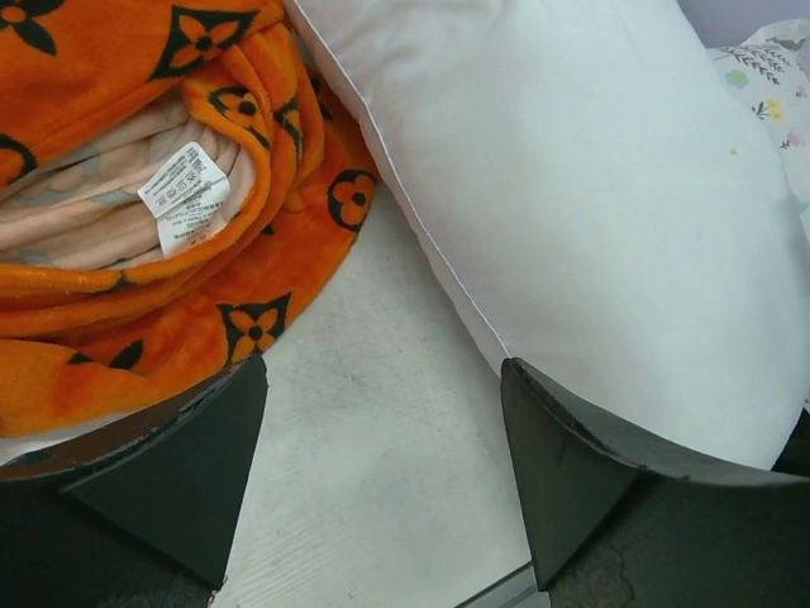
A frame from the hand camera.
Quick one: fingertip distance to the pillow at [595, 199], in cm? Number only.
18.7
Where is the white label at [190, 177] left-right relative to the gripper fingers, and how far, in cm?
12.3 left
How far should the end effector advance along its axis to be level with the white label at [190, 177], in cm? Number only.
16.3
